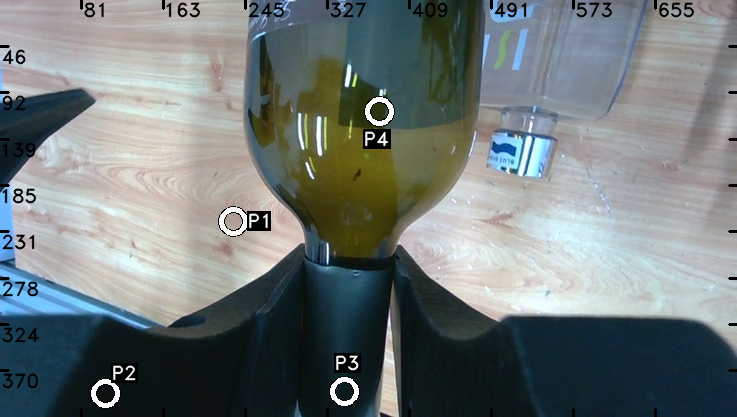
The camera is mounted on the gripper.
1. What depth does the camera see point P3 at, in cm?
11.6 centimetres.
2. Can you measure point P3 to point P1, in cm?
28.6 centimetres.
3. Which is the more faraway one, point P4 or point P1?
Point P1.
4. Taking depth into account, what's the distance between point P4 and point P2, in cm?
8.3 centimetres.
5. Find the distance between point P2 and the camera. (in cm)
3.7 centimetres.
